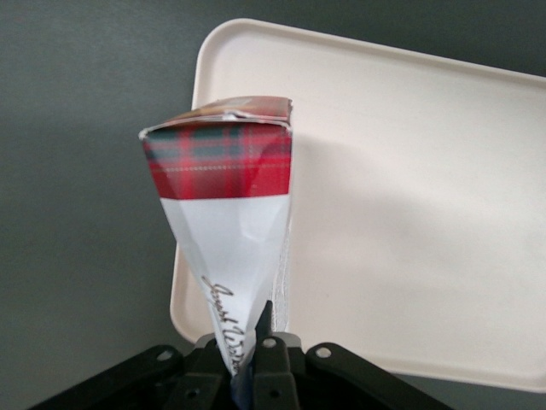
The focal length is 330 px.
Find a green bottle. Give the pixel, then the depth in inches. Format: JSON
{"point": null, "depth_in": null}

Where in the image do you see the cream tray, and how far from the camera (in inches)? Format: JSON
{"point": [409, 213], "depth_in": 10.8}

